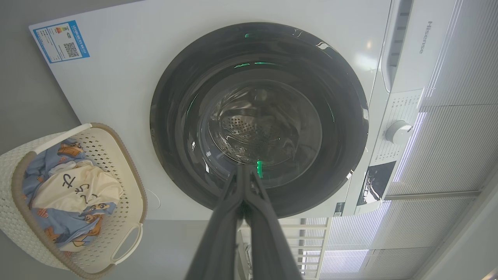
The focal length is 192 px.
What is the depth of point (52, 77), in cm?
41.9
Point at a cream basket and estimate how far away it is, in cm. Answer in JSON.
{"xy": [124, 217], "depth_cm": 50.7}
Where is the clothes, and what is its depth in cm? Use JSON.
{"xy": [74, 195], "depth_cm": 39.1}
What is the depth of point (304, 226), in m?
1.90
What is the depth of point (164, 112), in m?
0.40
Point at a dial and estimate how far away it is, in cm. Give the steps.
Location: (397, 131)
Edges: (393, 142), (405, 121)
Size in the image = sqrt((405 - 393)^2 + (142 - 121)^2) = 24 px
Physical size: about 5.3 cm
Depth = focal length * physical size / size in the image = 192 * 5.3 / 24 = 42.4 cm
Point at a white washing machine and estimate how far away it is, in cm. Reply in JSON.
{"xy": [128, 58], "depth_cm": 37.4}
